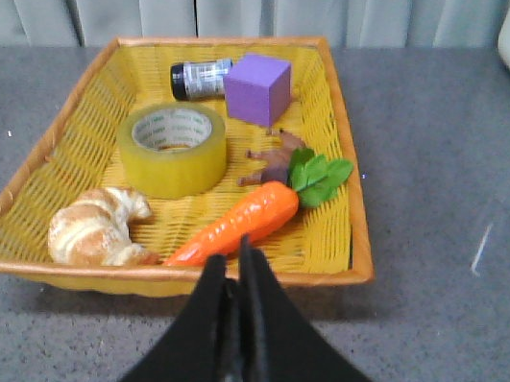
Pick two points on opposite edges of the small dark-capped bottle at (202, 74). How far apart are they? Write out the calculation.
True span ≈ 4.4 cm
Endpoints: (201, 62), (204, 98)
Span in the image = √((204 − 201)² + (98 − 62)²) = 36 px
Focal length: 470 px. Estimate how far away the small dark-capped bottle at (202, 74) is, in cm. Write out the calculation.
Distance = focal length × true span ÷ span in the image = 470 × 4.4 ÷ 36 = 57.4 cm
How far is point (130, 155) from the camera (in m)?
0.45
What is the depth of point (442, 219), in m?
0.45
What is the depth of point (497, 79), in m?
0.66
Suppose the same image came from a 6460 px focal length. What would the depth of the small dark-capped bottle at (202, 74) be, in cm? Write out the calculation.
Distance = focal length × true span ÷ span in the image = 6460 × 4.4 ÷ 36 = 789.6 cm
